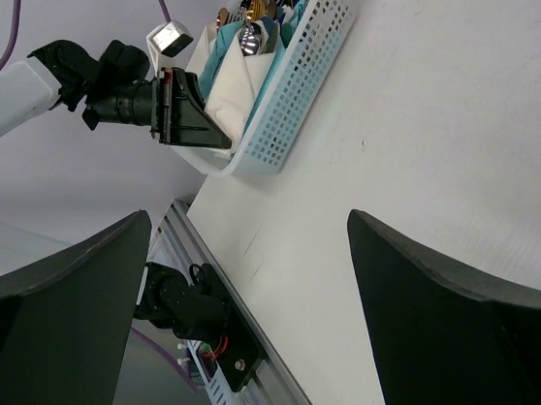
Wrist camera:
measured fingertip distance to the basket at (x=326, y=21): 429 millimeters
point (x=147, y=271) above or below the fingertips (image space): below
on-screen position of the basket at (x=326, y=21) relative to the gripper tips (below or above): above
